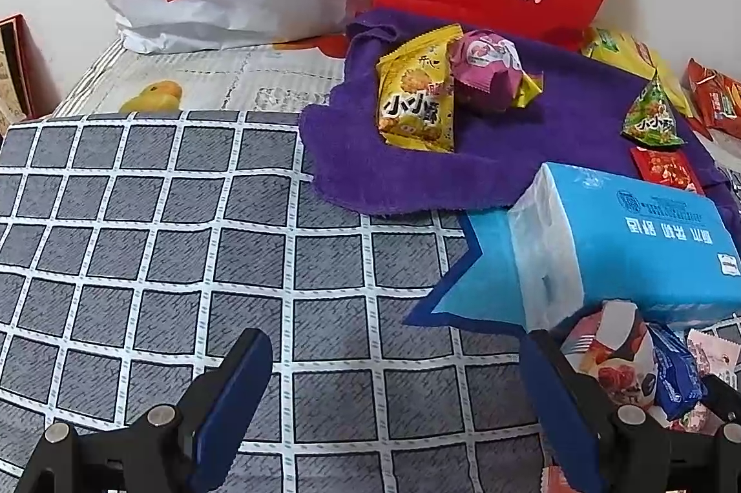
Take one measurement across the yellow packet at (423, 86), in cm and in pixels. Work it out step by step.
Real size ≈ 4.5 cm
Opposite edges: (378, 83), (452, 88)
Size in pixels = √((452 − 378)² + (88 − 83)²) = 74 px
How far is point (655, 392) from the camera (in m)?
0.14
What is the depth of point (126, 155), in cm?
21.9
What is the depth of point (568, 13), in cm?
32.9
